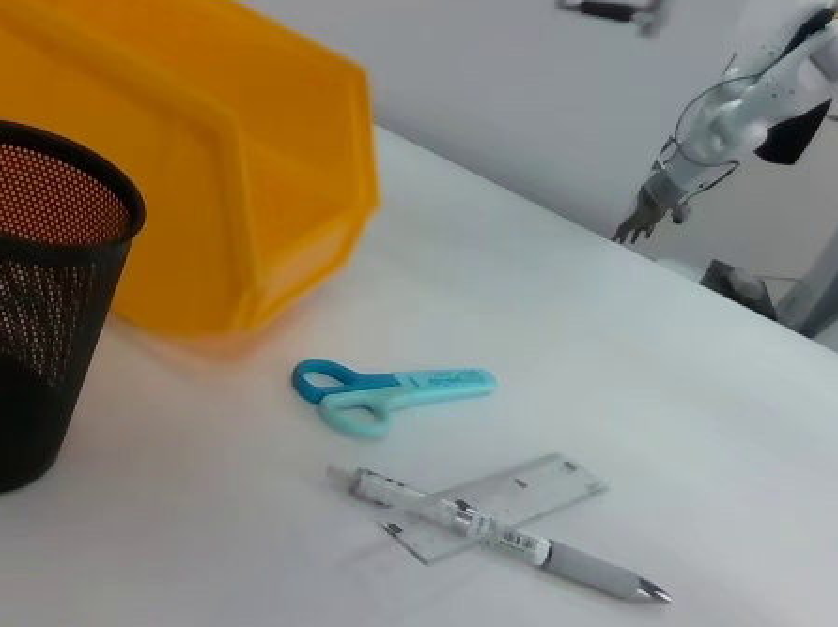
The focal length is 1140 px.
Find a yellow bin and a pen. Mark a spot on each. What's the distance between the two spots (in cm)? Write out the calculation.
Yellow bin: at (46, 25), depth ≈ 47.8 cm
Pen: at (459, 517), depth ≈ 47.0 cm
Gap in the image plane ≈ 26.6 cm
Depth gap = 47.8 − 47.0 = 0.8 cm
Straight-line distance = √(gap in the image plane² + depth gap²) = √(26.6² + 0.8²) = 26.6 cm
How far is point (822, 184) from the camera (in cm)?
238.8
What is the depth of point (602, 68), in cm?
85.4
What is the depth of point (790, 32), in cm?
200.3
